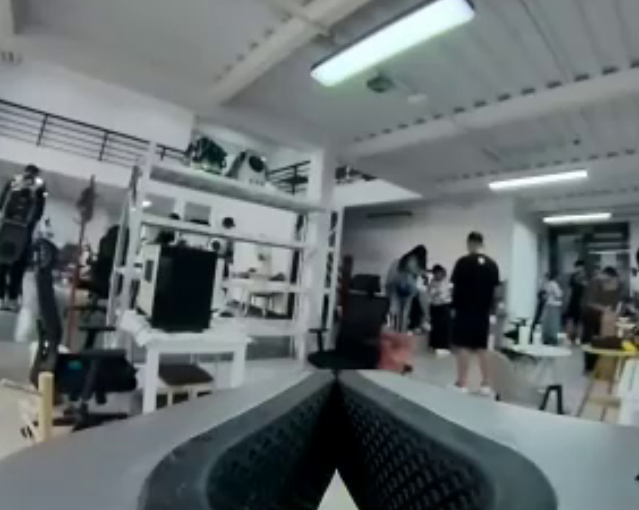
Q1. What is the distance between the camera and point (57, 3)?
A1. I'd estimate 1.73 m.

Q2. Give me the range from the camera to point (313, 320).
A2. Somewhere near 3.63 m.

Q3. Camera distance of point (420, 372)?
A3. It's roughly 4.02 m from the lens.

Q4. How far do you reckon point (336, 357) is from point (313, 320)?
A4. 0.78 m

Q5. If you measured straight from point (624, 44) to point (420, 372) with a ruler, what would you get?
A5. Around 3.83 m, point to point.

Q6. What distance separates point (624, 44) from the camera?
A6. Roughly 1.61 m.

Q7. Find the depth of point (196, 30).
A7. Its depth is about 2.13 m.

